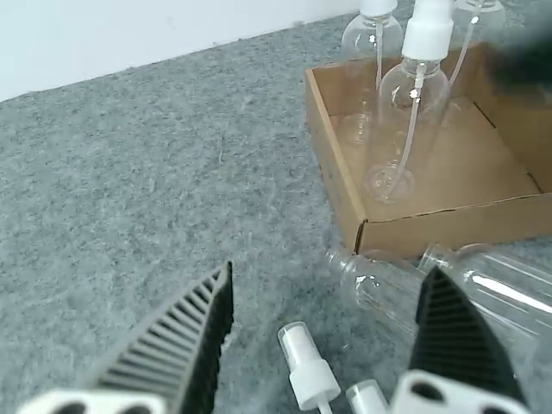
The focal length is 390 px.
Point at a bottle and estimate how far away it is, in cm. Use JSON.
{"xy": [415, 90], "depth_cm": 21.4}
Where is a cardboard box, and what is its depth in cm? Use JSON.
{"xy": [487, 190], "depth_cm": 28.1}
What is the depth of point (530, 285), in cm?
23.5
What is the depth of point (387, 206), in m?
0.28
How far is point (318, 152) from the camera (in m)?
0.30
